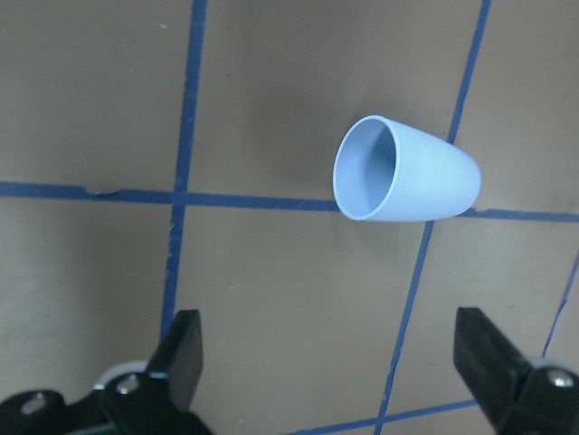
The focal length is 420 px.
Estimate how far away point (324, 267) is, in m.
0.38
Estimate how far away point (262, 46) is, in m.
0.31
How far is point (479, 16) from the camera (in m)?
0.36
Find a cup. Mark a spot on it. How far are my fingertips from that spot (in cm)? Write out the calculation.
Where the fingertips would meet: at (327, 319), depth: about 15.9 cm
Cup: at (408, 169), depth: about 29.0 cm
Forward = object depth - fingertip depth = 29.0 - 15.9 = 13.1 cm
Right of the fingertips: about 6.5 cm
Down from the fingertips: about -7.0 cm
Distance = sqrt(forward^2 + right^2 + down^2) = sqrt(13.1^2 + 6.5^2 + (-7.0)^2) = 16.2 cm
